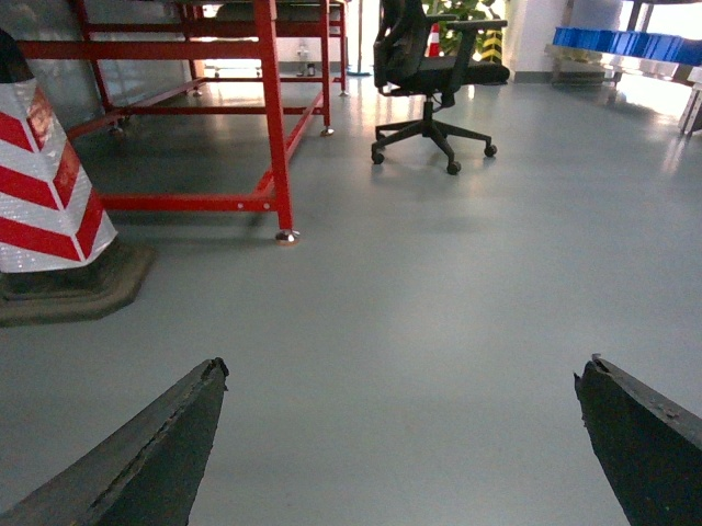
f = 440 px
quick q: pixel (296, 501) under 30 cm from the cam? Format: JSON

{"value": false}

